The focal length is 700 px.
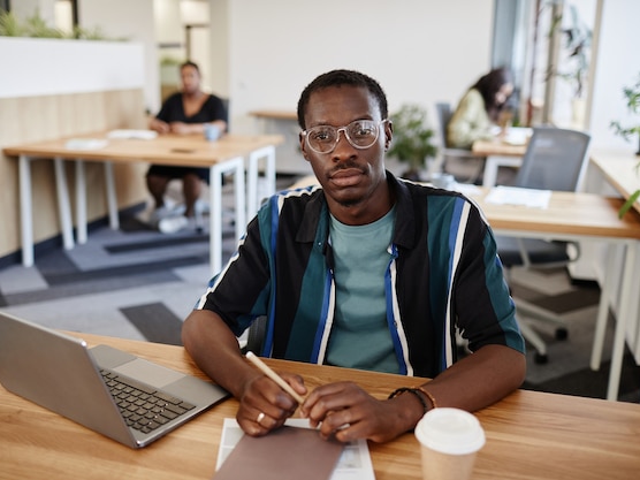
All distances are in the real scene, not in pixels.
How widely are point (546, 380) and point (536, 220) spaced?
2.33ft

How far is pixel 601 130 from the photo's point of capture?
4.19m

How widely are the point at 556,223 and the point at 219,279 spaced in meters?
1.58

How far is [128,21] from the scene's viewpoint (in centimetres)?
692

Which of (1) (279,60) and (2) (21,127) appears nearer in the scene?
(2) (21,127)

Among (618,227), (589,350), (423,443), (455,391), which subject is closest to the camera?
(423,443)

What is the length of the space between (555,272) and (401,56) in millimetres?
3459

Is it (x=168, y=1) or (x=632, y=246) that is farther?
(x=168, y=1)

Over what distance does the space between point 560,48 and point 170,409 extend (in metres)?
5.88

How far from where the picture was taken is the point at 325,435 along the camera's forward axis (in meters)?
1.01

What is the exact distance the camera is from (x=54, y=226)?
185 inches

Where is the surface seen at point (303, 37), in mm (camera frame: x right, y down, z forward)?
(-176, -2128, 7310)

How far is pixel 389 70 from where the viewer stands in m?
7.18

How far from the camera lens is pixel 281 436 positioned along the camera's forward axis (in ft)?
3.40

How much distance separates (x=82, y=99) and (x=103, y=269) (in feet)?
4.50

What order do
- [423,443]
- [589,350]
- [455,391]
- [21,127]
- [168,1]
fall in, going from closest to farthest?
[423,443] < [455,391] < [589,350] < [21,127] < [168,1]

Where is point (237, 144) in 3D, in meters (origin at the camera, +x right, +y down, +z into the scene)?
(-0.53, -0.62, 4.51)

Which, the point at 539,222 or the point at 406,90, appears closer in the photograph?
the point at 539,222

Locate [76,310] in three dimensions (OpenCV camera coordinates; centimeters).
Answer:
(-126, 36, 358)

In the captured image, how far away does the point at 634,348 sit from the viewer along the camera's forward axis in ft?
10.3

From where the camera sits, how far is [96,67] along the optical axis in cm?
501

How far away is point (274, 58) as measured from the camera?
24.3 feet

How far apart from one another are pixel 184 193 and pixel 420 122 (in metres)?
2.60
